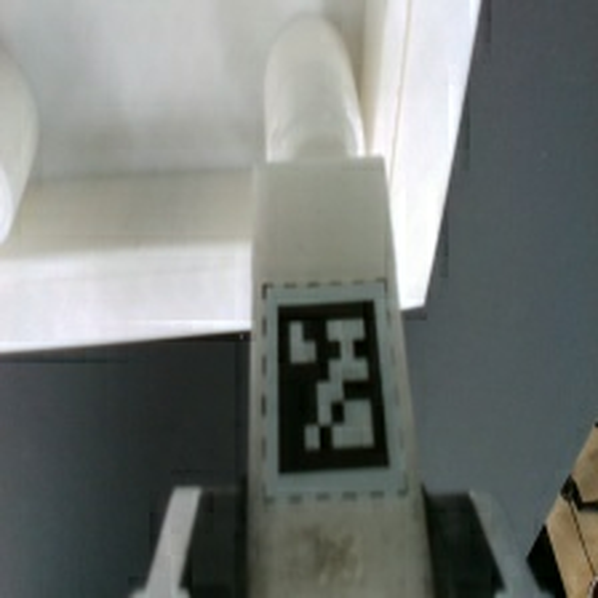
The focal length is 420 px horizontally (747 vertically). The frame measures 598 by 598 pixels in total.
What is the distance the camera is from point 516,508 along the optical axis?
308 millimetres

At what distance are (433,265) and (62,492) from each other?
22.6 cm

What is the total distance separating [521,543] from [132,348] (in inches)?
11.81

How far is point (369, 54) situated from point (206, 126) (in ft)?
0.205

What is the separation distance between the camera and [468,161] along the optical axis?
0.588 feet

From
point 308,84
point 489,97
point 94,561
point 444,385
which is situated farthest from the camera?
point 94,561

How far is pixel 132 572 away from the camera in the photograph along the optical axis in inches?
11.81

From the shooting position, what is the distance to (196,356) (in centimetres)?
21.5

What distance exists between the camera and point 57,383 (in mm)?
215

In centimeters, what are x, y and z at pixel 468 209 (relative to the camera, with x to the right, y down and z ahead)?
(7.4, -2.1, 19.0)

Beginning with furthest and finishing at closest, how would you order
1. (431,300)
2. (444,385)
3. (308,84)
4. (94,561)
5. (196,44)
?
1. (94,561)
2. (444,385)
3. (431,300)
4. (196,44)
5. (308,84)

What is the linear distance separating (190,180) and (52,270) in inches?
2.06

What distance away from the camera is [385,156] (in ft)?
0.464

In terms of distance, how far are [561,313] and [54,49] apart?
24.2 cm

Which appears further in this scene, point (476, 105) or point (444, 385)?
point (444, 385)

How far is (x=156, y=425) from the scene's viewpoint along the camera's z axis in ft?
0.772

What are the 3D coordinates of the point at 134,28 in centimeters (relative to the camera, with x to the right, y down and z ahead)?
(-5.7, -5.1, 14.3)

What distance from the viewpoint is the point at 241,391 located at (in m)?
0.229

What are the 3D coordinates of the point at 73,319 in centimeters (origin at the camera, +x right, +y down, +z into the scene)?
(-8.6, 0.5, 15.9)

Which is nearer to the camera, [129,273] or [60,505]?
[129,273]

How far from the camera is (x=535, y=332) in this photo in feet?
0.750

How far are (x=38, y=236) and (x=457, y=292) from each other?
18.3 centimetres

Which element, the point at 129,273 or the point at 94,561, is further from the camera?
the point at 94,561
